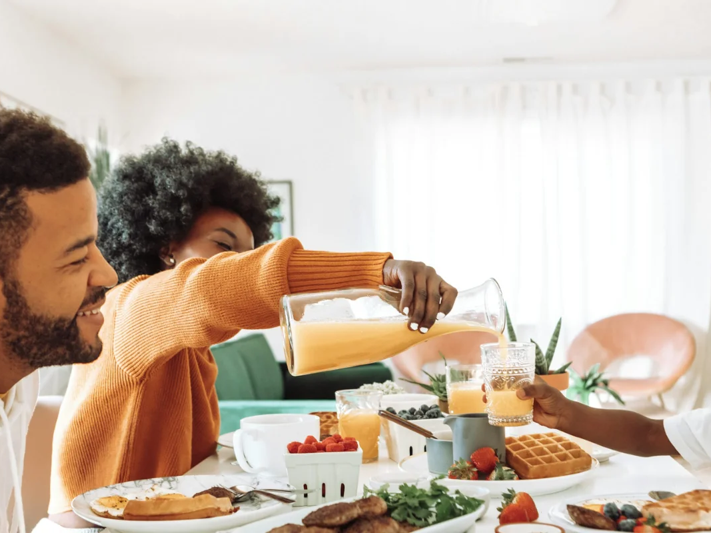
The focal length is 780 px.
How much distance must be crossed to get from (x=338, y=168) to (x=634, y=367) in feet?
8.34

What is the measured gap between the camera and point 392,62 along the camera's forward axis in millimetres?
5536

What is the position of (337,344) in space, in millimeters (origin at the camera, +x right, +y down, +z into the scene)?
(-27, 115, 1149)

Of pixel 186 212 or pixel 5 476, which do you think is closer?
pixel 5 476

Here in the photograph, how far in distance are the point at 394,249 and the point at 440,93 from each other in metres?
1.20

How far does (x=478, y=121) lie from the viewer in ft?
18.7

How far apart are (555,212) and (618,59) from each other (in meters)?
1.18

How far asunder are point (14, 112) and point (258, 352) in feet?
11.6

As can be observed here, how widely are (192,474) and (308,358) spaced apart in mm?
453

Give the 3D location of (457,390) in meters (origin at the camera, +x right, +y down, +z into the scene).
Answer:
(0.20, 0.25, 1.54)

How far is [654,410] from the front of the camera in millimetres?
5164

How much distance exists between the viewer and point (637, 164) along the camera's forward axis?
5.62 metres

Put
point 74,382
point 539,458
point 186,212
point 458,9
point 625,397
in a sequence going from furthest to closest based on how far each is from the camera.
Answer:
point 625,397 > point 458,9 > point 186,212 > point 74,382 > point 539,458

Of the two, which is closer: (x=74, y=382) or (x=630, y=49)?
(x=74, y=382)

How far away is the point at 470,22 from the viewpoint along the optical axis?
4619mm

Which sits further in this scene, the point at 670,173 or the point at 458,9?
the point at 670,173

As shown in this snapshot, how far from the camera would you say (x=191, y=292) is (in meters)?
1.21

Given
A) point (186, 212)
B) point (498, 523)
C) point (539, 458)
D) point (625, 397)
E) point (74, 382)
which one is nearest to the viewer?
point (498, 523)

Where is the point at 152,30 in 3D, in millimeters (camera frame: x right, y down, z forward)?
(-1211, -1407, 4642)

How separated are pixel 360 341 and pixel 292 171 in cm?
473

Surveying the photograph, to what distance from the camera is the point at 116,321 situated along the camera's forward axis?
1343 millimetres

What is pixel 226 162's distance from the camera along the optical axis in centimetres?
223

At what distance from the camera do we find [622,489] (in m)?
1.27
